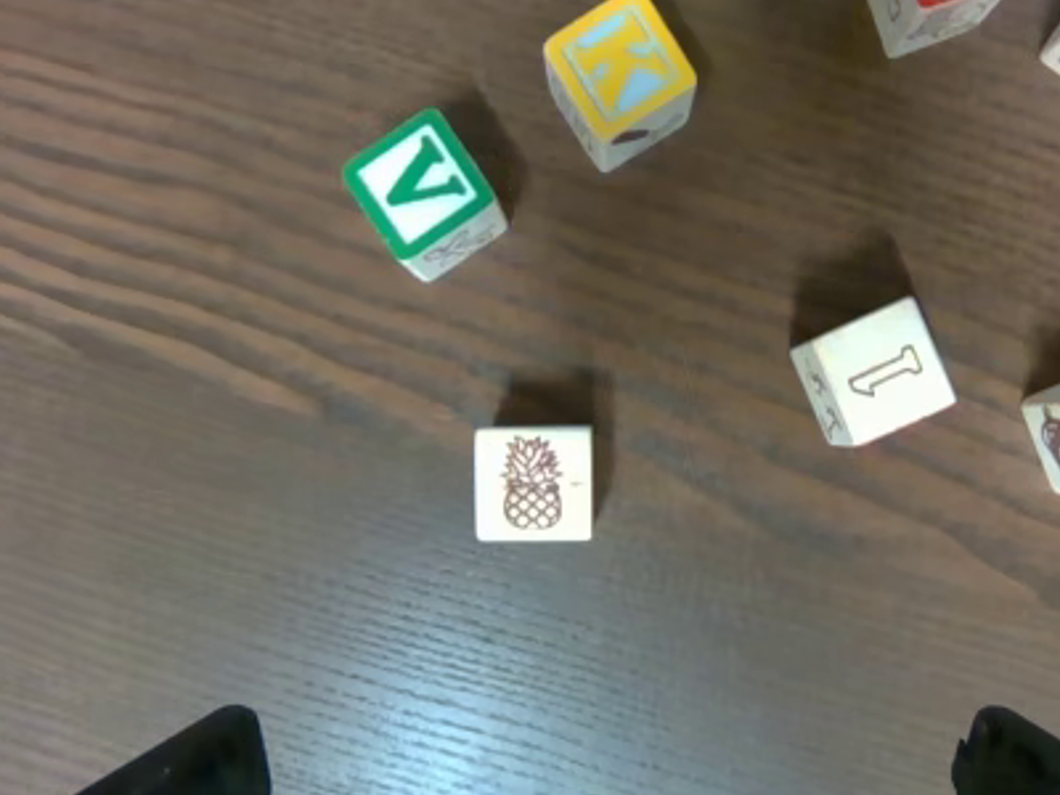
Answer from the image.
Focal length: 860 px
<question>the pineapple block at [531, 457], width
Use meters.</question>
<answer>0.030 m</answer>
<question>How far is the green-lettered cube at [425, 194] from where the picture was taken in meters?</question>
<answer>0.222 m</answer>
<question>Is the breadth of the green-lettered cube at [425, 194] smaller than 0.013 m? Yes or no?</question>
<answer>no</answer>
